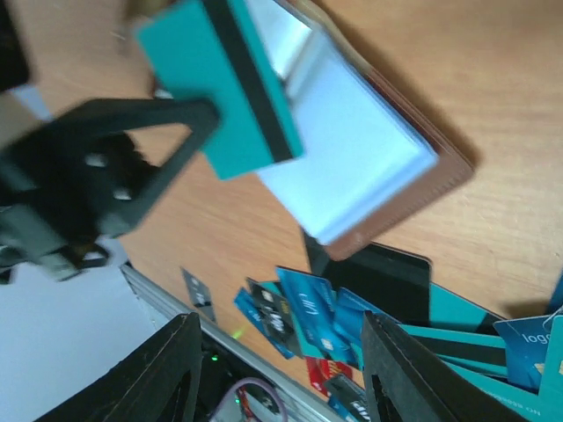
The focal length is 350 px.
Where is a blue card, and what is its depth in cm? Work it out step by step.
Position in the image: (243, 299)
Edges: (238, 294), (286, 358)
Span in the image = √((286 − 238)² + (358 − 294)²) = 80 px
True span ≈ 8.6 cm
Depth = focal length × true span / span in the image = 350 × 8.6 / 80 = 37.6 cm
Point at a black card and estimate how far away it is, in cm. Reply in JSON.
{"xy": [200, 296], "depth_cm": 45.5}
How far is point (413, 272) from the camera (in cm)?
18.1
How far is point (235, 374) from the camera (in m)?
0.491
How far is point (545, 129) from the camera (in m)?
0.111
